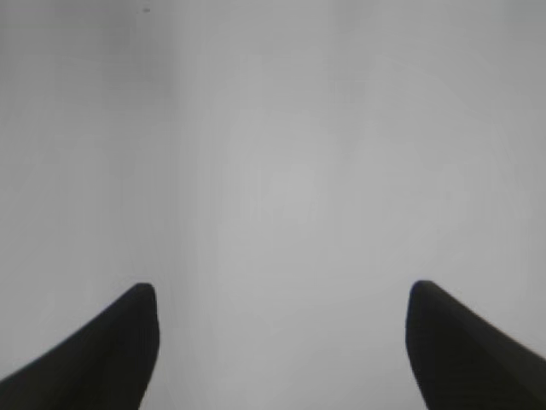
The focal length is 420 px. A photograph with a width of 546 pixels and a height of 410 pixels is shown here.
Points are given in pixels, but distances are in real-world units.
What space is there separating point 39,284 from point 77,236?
0.144ft

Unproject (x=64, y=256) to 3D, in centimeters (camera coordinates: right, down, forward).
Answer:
(-12.6, 4.0, 25.6)

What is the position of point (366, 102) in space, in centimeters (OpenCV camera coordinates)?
(5.0, -4.7, 22.3)

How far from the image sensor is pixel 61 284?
0.864 feet

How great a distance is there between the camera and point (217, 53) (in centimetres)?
21.4

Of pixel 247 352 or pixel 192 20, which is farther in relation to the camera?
pixel 247 352

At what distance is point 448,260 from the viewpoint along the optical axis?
258mm

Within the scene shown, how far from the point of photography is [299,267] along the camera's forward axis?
0.26 meters

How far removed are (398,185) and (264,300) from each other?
0.359 ft

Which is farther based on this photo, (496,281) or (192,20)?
(496,281)

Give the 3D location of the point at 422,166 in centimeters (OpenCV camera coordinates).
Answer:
(8.4, -1.4, 23.6)

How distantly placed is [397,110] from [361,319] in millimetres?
135

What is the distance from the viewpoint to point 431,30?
21.1 cm

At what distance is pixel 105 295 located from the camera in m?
0.27

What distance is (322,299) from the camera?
0.27 metres

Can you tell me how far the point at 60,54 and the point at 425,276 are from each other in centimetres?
24.1

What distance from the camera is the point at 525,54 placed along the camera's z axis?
0.22 meters

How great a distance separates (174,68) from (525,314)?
26.2cm

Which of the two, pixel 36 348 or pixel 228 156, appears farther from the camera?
pixel 36 348

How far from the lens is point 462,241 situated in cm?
25.3

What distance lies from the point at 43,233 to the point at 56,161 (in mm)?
47
